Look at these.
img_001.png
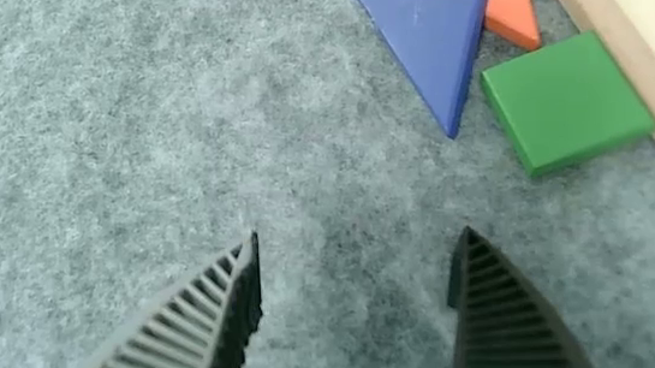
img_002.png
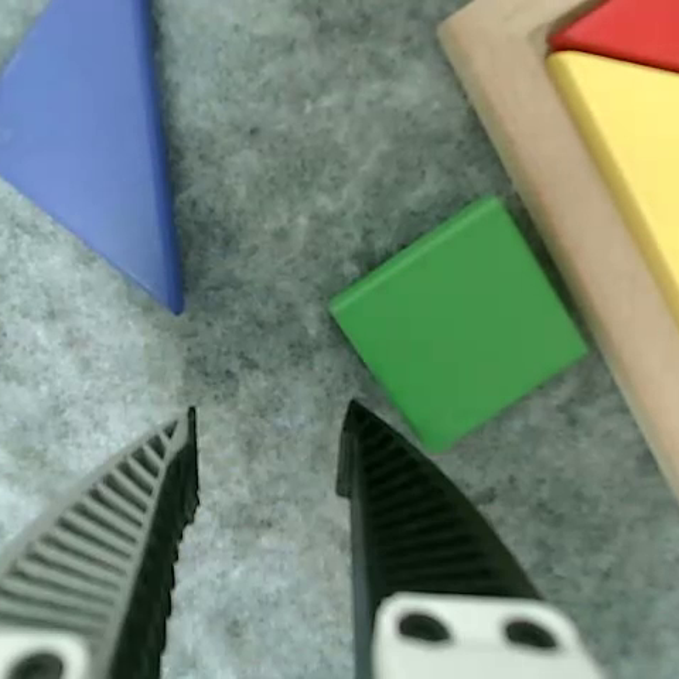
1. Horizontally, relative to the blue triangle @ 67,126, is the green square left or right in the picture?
Right
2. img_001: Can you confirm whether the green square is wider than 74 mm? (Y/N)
N
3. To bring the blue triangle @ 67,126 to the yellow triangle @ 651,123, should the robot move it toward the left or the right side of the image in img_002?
Right
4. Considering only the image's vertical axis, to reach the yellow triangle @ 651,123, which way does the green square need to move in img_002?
Up
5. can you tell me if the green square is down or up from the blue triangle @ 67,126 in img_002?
Down
